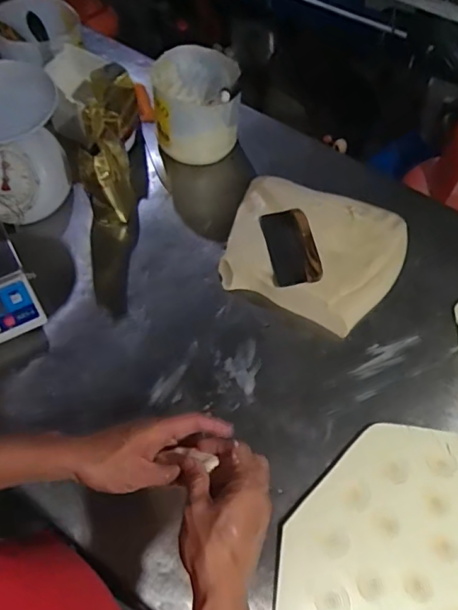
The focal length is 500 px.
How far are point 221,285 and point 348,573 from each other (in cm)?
48.0

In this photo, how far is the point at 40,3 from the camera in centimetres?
104.1

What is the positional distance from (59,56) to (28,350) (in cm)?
60.2

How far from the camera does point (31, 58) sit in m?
0.924

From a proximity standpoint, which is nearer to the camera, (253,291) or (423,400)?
(423,400)

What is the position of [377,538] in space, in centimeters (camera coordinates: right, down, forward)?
(19.7, 31.1, 65.4)

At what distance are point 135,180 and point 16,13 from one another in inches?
18.47

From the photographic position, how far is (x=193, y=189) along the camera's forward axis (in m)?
1.090

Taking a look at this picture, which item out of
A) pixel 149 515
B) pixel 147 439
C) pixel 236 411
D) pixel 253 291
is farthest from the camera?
pixel 253 291

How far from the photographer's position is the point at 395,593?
2.040ft

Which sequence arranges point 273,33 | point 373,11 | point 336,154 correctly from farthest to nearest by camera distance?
point 273,33 → point 373,11 → point 336,154

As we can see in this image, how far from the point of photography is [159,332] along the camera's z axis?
0.838m

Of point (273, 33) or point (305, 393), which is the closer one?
point (305, 393)

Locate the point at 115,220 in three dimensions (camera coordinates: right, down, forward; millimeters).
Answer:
(-209, -155, 932)

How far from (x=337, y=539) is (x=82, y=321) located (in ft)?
1.697

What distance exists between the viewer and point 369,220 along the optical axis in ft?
2.942

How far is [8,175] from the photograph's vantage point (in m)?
0.907

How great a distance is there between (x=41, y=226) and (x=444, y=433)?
776mm

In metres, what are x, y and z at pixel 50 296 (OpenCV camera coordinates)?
(-0.375, -0.017, 1.049)

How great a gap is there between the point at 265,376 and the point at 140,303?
0.251 m

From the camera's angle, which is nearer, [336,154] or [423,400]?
[423,400]

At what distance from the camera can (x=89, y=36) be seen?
123.7 centimetres

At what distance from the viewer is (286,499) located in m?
0.684
